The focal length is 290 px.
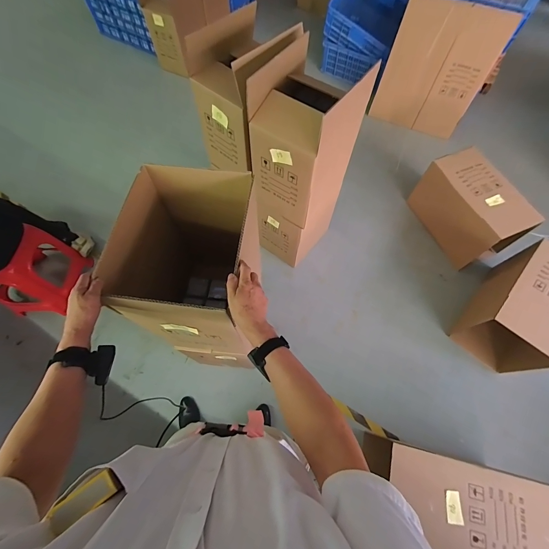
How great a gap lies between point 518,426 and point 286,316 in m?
1.264

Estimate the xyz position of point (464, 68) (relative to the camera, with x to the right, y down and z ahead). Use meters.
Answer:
(1.370, -1.490, 2.059)

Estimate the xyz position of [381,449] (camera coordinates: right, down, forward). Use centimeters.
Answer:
(50.5, 82.7, 135.2)

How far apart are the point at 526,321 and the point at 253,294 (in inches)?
52.48

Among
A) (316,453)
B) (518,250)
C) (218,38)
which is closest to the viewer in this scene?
(316,453)

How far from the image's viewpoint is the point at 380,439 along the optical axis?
1364 mm

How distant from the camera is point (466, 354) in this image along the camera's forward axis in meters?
1.525

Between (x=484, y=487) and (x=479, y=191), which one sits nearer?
(x=484, y=487)

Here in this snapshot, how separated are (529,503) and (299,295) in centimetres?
121.6

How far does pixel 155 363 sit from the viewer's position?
61.96 inches

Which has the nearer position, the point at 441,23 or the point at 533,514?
the point at 533,514

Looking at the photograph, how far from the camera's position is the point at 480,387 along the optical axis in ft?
4.860

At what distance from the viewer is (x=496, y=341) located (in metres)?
1.458

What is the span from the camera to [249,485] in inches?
12.05

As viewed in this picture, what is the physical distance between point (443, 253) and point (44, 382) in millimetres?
1934

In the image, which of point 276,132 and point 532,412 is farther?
point 532,412

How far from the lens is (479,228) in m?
1.493

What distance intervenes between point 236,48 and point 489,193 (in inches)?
57.59

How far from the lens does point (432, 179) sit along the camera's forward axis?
170.2 centimetres

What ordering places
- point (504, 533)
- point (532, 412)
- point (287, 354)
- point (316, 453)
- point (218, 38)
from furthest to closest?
point (532, 412) → point (218, 38) → point (504, 533) → point (287, 354) → point (316, 453)

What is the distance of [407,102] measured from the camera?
2.266 metres

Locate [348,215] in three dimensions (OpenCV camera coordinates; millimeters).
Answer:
(491, -391, 1901)

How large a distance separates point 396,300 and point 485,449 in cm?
82.6
